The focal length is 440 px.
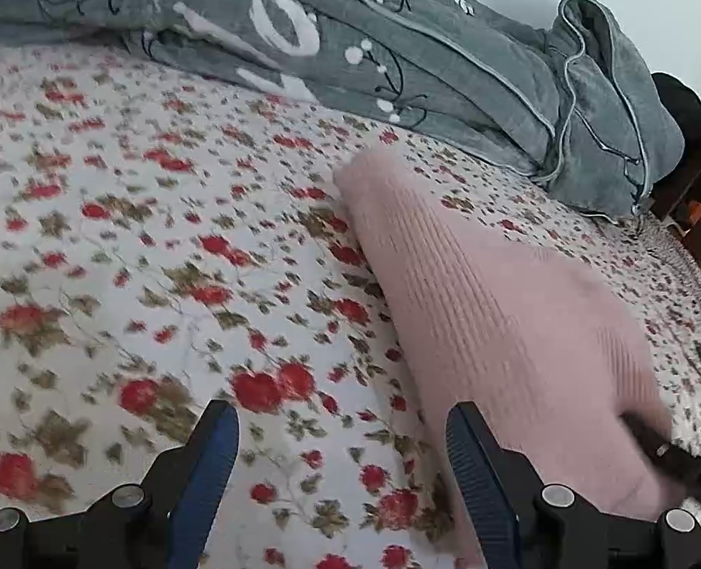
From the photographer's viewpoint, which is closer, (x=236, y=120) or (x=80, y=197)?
(x=80, y=197)

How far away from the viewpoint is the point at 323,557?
0.498 ft

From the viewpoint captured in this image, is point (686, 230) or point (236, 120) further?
point (686, 230)

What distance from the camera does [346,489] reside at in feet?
0.573

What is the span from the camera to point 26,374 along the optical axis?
0.477 ft

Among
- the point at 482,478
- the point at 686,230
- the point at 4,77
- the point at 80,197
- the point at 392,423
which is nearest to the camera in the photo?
the point at 482,478

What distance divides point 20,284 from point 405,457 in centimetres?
20.5

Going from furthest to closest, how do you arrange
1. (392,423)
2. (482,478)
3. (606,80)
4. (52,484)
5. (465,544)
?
(606,80) > (392,423) > (465,544) > (52,484) > (482,478)

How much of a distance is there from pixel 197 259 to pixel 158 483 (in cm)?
18.0

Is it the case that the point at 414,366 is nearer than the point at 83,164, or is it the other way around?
the point at 414,366

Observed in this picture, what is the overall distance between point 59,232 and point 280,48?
0.347 metres

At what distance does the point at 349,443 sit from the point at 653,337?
0.437m

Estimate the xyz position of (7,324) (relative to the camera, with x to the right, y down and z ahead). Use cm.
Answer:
(-15.4, 1.7, 15.5)

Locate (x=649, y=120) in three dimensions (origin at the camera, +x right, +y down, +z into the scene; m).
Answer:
(0.522, -0.290, 0.605)

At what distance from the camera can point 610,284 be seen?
494 millimetres

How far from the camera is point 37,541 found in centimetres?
5.7

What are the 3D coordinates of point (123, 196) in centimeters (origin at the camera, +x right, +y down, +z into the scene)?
(-14.4, -5.7, 25.1)

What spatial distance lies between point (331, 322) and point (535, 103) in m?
0.532

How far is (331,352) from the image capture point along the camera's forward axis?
226mm

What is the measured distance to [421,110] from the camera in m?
0.556

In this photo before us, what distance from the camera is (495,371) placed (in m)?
0.202

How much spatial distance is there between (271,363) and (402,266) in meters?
0.093

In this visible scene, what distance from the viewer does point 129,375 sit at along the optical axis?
0.168 meters
